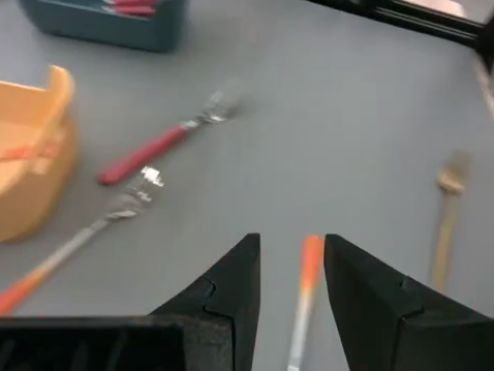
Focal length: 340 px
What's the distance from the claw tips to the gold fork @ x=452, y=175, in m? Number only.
0.352
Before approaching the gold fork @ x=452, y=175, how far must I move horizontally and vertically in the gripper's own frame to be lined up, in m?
0.209 right; 0.062 down
